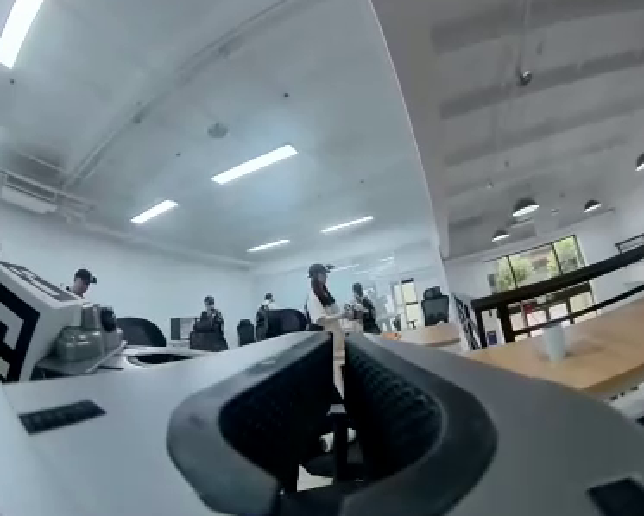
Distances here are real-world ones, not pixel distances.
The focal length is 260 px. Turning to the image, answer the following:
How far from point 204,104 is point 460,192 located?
6.15 meters

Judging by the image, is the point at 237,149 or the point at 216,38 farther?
the point at 237,149

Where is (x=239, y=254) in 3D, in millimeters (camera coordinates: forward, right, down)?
(7535, -2410, -60)

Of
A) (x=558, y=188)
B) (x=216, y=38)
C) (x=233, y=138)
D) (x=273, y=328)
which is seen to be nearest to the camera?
(x=273, y=328)

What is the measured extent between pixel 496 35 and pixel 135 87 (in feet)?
13.55

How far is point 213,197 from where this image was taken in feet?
17.41

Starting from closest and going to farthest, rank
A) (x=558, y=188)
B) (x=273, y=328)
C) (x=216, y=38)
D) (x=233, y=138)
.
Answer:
(x=273, y=328) → (x=216, y=38) → (x=233, y=138) → (x=558, y=188)

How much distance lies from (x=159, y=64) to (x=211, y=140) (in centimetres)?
159.7

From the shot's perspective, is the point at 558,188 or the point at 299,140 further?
the point at 558,188

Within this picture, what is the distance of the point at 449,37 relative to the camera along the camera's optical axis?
2.05 meters

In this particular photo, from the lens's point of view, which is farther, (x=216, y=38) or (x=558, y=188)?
(x=558, y=188)

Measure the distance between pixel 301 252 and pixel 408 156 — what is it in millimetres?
4076

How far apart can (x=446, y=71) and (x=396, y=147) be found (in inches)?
68.32

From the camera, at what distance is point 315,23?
1.93 meters

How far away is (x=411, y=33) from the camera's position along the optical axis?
2.835 feet

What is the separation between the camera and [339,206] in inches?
253.09

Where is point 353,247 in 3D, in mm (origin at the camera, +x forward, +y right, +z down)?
(6993, 831, -267)

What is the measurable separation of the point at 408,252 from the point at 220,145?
5.26m

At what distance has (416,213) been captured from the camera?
656.6 cm

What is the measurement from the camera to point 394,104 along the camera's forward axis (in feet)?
10.54

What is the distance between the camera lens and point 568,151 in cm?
453.9

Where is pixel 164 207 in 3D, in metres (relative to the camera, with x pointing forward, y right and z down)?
(3.793, -2.505, -0.708)

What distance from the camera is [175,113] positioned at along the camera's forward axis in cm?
286.6
